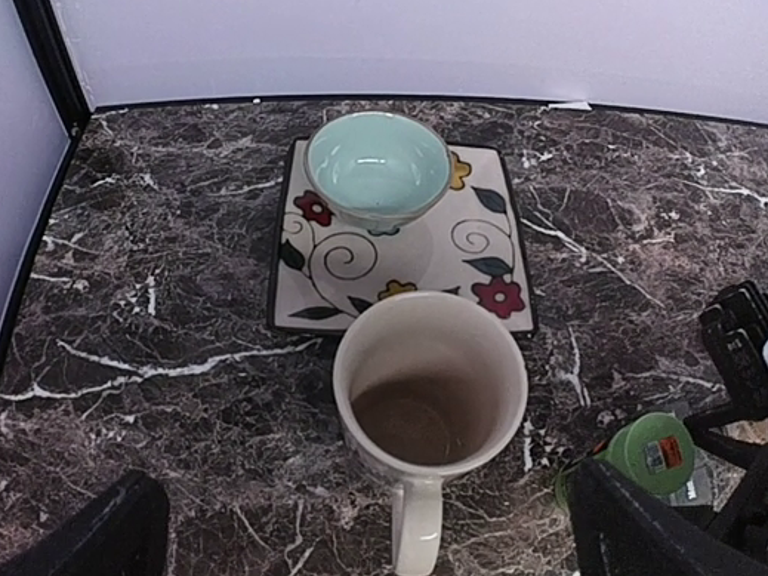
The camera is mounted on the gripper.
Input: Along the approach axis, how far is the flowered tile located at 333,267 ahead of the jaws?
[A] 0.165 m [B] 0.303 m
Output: B
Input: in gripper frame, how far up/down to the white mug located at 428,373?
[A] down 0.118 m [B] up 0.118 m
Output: A
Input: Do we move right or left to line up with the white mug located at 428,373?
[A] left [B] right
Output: B
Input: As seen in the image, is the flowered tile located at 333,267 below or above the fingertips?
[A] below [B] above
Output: B
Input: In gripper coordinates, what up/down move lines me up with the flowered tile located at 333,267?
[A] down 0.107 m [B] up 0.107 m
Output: A
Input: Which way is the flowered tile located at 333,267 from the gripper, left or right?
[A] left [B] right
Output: A
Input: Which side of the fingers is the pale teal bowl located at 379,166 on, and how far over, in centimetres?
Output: right 1.4 cm
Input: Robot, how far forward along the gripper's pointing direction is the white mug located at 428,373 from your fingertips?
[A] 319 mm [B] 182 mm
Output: B
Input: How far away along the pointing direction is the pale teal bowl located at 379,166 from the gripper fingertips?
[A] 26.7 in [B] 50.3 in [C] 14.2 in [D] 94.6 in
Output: C
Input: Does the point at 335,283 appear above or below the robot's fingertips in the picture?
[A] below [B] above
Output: B
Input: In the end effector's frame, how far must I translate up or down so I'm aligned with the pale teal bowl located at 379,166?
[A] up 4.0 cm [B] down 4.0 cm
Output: B
